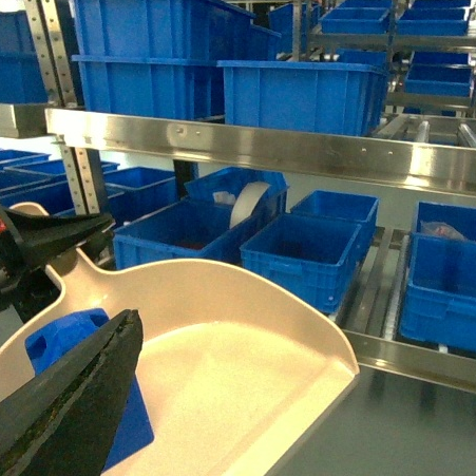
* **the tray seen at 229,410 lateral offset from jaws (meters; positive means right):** -0.041
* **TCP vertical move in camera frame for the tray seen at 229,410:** down
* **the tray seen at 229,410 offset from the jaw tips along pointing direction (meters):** 0.108
